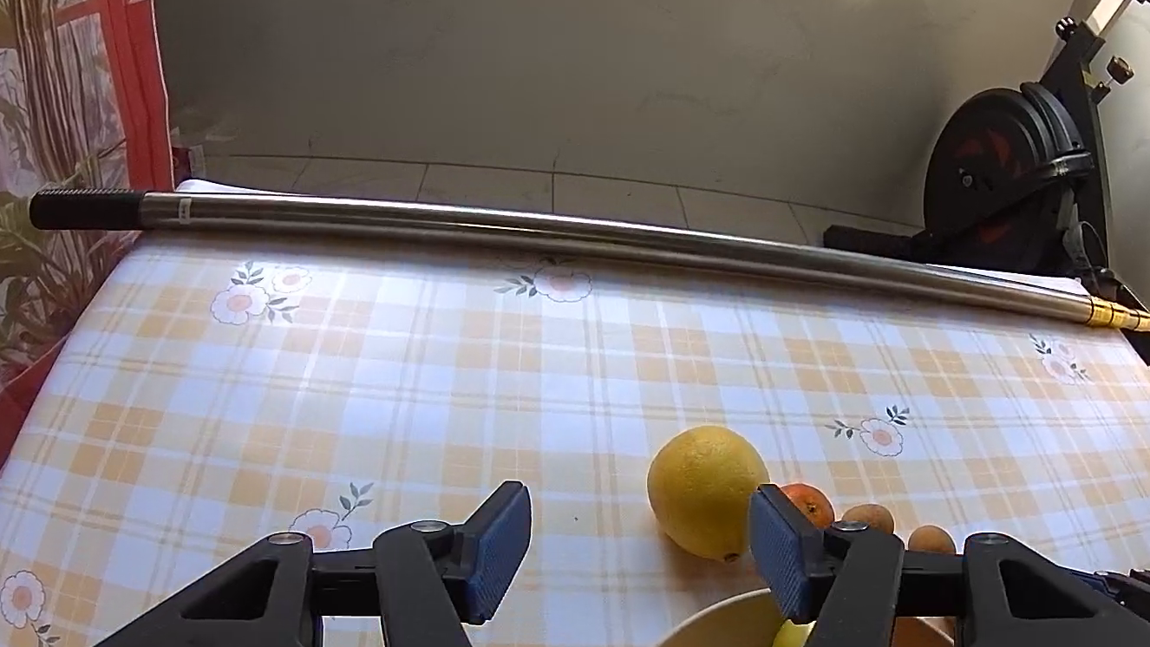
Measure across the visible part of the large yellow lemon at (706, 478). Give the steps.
Actual size ≈ 5.7 cm
Opposite edges: (684, 548), (723, 428)
Size in the image = √((723 − 684)² + (548 − 428)²) = 126 px
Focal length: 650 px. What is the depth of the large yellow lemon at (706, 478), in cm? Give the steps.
Distance from the camera = focal length × actual size / size in the image = 650 × 5.7 / 126 = 29.4 cm
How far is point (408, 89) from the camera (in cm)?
128.5
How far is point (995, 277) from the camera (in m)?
0.561
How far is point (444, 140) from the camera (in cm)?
138.2
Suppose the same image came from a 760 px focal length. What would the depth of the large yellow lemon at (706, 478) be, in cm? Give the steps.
Distance from the camera = focal length × actual size / size in the image = 760 × 5.7 / 126 = 34.4 cm
